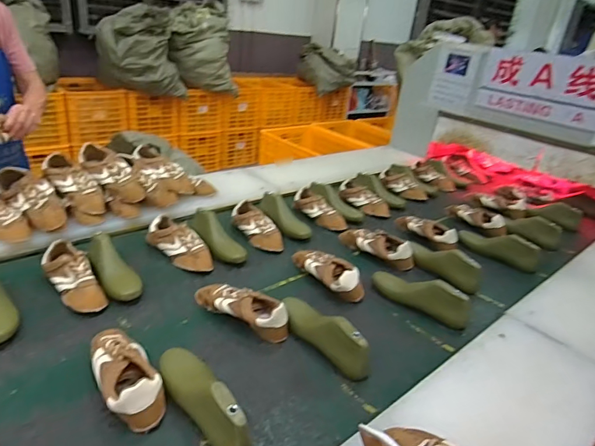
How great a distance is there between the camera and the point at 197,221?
1.211 meters

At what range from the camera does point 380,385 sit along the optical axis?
2.648 ft

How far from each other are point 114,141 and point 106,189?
645mm

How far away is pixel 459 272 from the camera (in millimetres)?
1154

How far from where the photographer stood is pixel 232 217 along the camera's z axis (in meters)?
1.299

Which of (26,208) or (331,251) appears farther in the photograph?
(331,251)

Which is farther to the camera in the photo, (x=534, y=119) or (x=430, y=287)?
(x=534, y=119)

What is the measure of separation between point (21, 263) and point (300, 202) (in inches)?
32.57

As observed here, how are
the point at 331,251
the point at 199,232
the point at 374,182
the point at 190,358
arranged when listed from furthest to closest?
the point at 374,182 > the point at 331,251 > the point at 199,232 > the point at 190,358

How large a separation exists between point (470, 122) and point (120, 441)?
1.942 meters

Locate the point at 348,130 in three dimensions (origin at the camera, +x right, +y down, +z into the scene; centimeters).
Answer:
(34.9, -63.4, 283.2)

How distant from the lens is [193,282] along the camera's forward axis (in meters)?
1.038

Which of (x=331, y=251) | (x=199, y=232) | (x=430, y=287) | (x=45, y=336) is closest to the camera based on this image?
(x=45, y=336)

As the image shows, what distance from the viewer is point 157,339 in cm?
84.6

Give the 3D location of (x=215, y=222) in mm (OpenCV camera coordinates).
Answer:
(-230, -4, 1170)

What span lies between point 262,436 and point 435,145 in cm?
181.4

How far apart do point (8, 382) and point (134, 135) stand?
1.186 metres

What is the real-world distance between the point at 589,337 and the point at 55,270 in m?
1.289

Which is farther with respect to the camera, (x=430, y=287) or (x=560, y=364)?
(x=430, y=287)

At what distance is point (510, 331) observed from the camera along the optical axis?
3.028 feet

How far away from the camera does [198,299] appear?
95.8 cm

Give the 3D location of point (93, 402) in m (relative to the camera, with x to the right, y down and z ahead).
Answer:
(-0.342, 0.299, 0.702)

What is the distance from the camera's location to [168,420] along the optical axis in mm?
699
